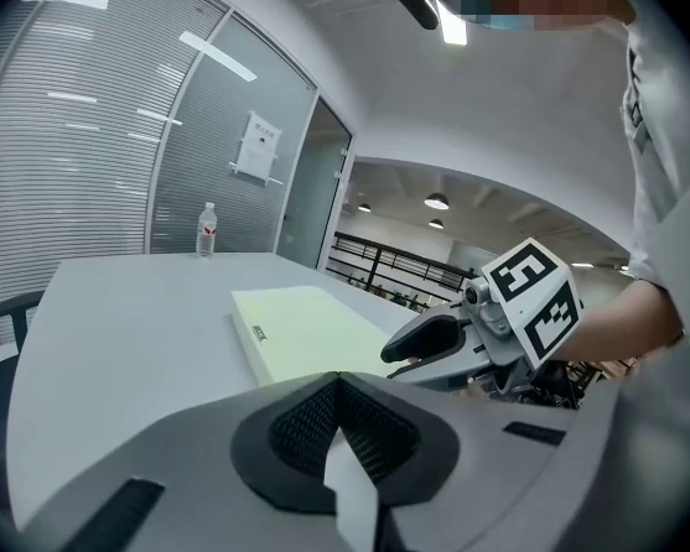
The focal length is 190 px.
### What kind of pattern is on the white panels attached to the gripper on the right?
Black and white square markers

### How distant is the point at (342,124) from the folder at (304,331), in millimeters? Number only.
2548

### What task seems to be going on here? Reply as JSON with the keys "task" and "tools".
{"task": "handling a pale green folder-like item on a table", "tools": "hand-held grippers"}

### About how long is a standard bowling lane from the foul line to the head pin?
It is about 18.3 metres, or 60 feet, long.

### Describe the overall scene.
A table stands in a bright indoor space beside a glass partition, with a plastic bottle and a flat pale green item on it. A person on the right is using a gripper near the green item, and another gripper is in the foreground. Behind them are a dark railing and hanging ceiling lamps.

